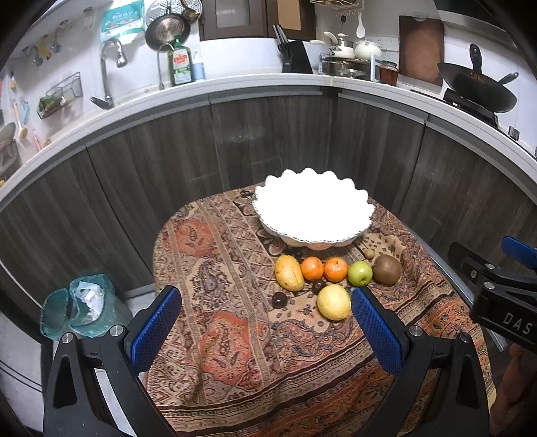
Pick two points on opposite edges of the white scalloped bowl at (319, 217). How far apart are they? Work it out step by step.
Real size: about 27.2 cm
Edges: (255, 199), (370, 218)
Apparent size = sqrt((370 - 255)^2 + (218 - 199)^2) = 117 px
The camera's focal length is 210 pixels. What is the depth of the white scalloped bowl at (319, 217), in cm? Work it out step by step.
Depth = focal length * real size / apparent size = 210 * 27.2 / 117 = 48.8 cm
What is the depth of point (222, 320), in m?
0.320
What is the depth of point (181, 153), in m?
0.562
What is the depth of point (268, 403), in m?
0.214
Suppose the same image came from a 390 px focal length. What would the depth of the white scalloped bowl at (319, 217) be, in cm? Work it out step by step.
Depth = focal length * real size / apparent size = 390 * 27.2 / 117 = 90.7 cm
